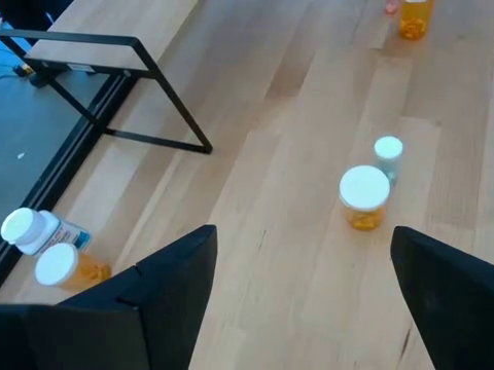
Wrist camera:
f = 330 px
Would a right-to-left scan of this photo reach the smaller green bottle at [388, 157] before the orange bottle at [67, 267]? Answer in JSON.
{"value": "yes"}
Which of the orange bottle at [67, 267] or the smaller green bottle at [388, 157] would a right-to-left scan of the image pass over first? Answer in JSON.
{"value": "the smaller green bottle"}
